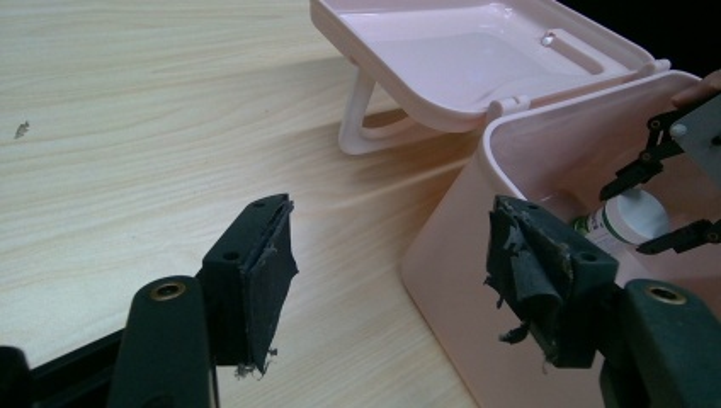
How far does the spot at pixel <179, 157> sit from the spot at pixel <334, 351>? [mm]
173 mm.
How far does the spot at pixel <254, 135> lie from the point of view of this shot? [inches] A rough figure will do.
11 in.
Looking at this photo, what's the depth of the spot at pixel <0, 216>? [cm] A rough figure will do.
21 cm.
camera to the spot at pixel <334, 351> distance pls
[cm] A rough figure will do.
22 cm.
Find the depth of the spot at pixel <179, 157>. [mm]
264 mm.
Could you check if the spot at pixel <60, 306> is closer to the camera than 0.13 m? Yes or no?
No.
